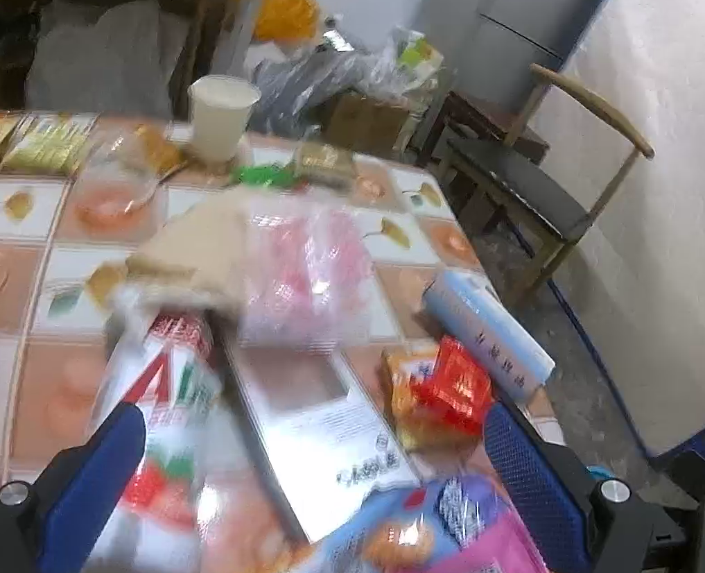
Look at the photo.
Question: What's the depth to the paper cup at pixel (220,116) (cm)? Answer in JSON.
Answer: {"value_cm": 40.3}

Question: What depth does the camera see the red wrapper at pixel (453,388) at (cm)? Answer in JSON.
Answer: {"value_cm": 30.1}

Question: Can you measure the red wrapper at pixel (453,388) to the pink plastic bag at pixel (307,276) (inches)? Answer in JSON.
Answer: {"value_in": 5.4}

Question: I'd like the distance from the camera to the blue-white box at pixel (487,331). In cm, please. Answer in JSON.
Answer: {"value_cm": 34.6}

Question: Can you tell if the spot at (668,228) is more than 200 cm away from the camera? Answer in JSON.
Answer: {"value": false}

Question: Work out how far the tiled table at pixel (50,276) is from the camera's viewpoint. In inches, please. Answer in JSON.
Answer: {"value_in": 10.6}

